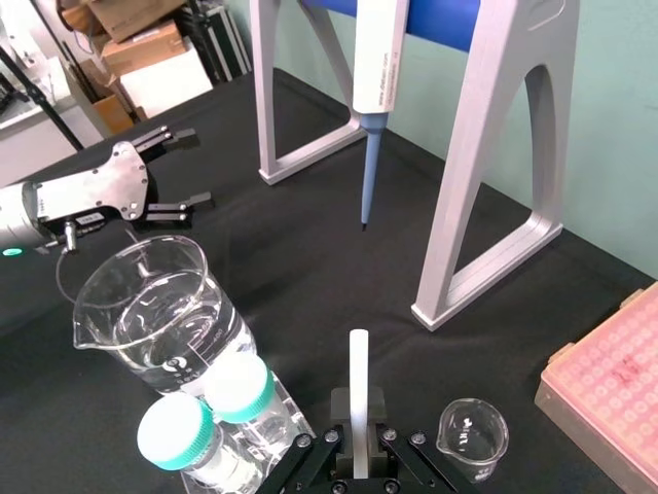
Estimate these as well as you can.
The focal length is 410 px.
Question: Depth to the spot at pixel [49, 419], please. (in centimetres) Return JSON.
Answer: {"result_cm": 35.3}

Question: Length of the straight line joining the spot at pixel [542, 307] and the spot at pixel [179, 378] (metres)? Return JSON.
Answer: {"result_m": 0.287}

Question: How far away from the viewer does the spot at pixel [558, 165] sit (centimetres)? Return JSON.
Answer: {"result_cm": 29.8}

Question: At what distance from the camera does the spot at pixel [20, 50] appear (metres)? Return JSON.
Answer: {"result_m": 1.977}

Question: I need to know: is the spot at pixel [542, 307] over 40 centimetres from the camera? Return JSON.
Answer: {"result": false}

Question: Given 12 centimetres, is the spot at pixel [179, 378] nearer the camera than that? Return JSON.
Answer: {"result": false}

